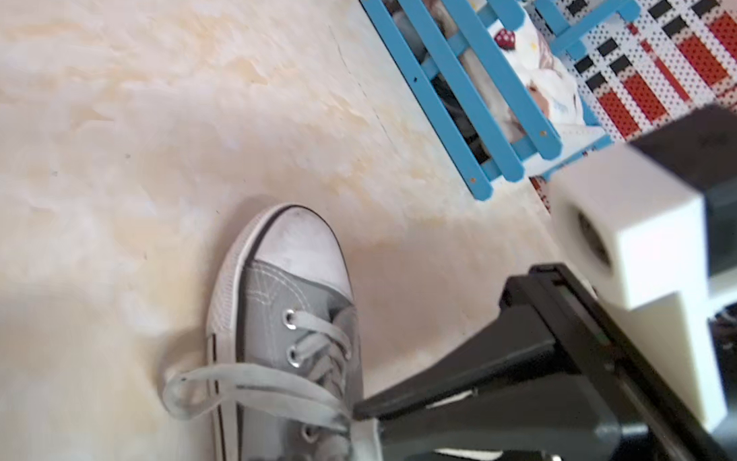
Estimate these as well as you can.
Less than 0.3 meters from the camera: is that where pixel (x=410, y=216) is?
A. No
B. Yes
A
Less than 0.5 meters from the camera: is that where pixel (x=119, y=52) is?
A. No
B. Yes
B
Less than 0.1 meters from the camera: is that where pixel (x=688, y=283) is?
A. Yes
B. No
B
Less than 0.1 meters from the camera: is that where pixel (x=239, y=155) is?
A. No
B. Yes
A
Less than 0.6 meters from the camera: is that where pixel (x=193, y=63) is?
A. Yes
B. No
A
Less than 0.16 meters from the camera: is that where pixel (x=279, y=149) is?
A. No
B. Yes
A
